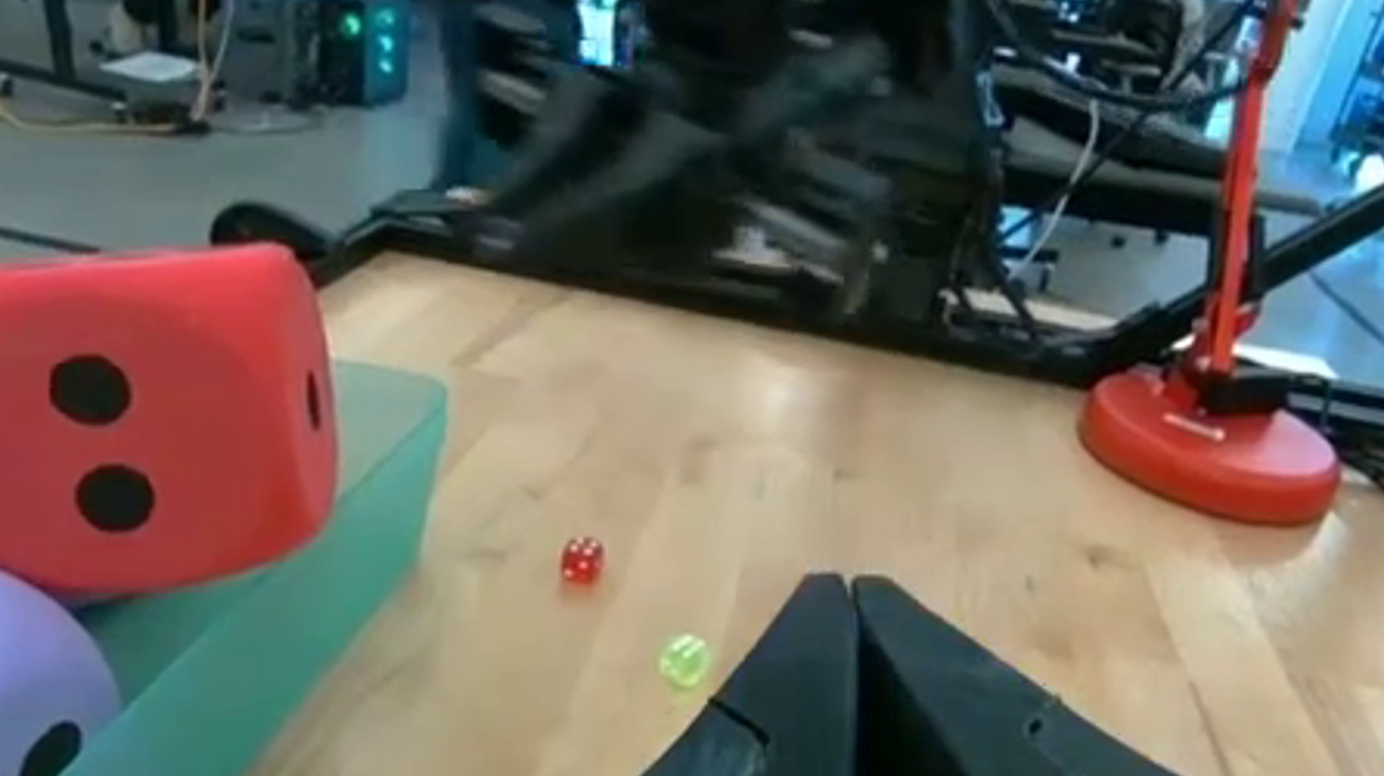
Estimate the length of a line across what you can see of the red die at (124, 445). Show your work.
Real size ≈ 8.0 cm
Opposite edges: (110, 259), (136, 590)
Apparent size = √((136 - 110)² + (590 - 259)²) = 332 px
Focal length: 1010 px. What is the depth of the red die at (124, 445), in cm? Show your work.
Distance = focal length × real size / apparent size = 1010 × 8.0 / 332 = 24.3 cm
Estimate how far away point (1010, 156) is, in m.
1.109
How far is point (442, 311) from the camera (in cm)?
61.9
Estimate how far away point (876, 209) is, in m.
0.330
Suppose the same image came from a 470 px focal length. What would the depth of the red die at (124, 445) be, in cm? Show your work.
Distance = focal length × real size / apparent size = 470 × 8.0 / 332 = 11.3 cm
